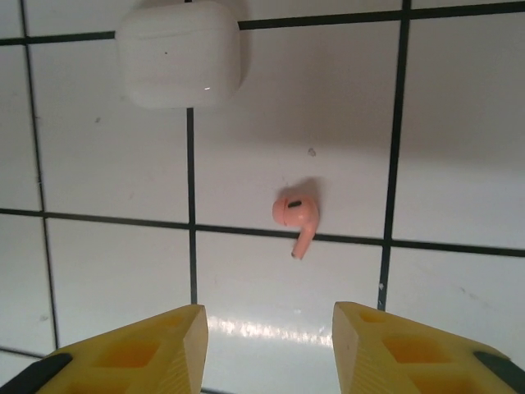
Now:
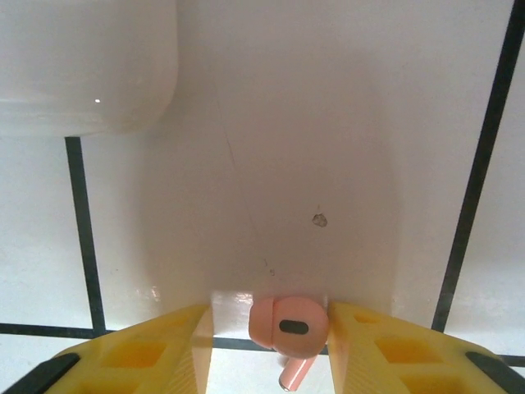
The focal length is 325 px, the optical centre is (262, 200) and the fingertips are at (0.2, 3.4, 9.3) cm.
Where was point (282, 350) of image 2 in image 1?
[291, 223]
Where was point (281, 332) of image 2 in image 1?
[289, 208]
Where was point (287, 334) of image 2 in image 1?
[292, 208]
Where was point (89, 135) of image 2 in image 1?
[198, 105]
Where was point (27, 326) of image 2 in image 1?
[154, 222]
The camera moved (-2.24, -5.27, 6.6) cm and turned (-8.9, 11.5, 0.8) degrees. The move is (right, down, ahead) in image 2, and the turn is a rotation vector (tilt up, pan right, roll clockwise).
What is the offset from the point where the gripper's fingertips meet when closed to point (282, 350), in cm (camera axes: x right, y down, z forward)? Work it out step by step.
In image 1: (291, 223)
Lens distortion: small
Corrected for the turn = (291, 223) rotated by (8.9, -11.5, -0.8) degrees = (225, 172)
Parallax in y = 172 - 350 = -178 px
Pixels from centre = 172 - 200 = -28 px
Depth = (focal length · move down - pixels from centre · move ahead) / parallax = (325 · (-5.27) - (-28) · 6.6) / (-178) = (-1712.75 - (-184.8)) / (-178) = -1527.95 / (-178) = 8.6 cm
Right of the camera = (x - centre x) · depth / focal length = (282 - 262) · 8.6 / 325 = 0.5 cm
Down from the camera = (y - centre y) · depth / focal length = (350 - 200) · 8.6 / 325 = 4.0 cm
From the fingertips = (right, down, depth) - fingertips = (0.5, 4.0, 8.6) - (0.2, 3.4, 9.3) = (0.3, 0.6, -0.7) cm
Between the fingers? yes
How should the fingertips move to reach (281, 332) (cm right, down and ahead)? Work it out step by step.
In image 1: (289, 208)
Lens distortion: small
Corrected for the turn = (289, 208) rotated by (8.9, -11.5, -0.8) degrees = (223, 157)
Parallax in y = 157 - 332 = -175 px
Pixels from centre = 157 - 200 = -43 px
Depth = (focal length · move down - pixels from centre · move ahead) / parallax = (325 · (-5.27) - (-43) · 6.6) / (-175) = (-1712.75 - (-283.8)) / (-175) = -1428.95 / (-175) = 8.2 cm
Right of the camera = (x - centre x) · depth / focal length = (281 - 262) · 8.2 / 325 = 0.5 cm
Down from the camera = (y - centre y) · depth / focal length = (332 - 200) · 8.2 / 325 = 3.3 cm
From the fingertips = (right, down, depth) - fingertips = (0.5, 3.3, 8.2) - (0.2, 3.4, 9.3) = (0.3, -0.1, -1.1) cm
Between the fingers? yes
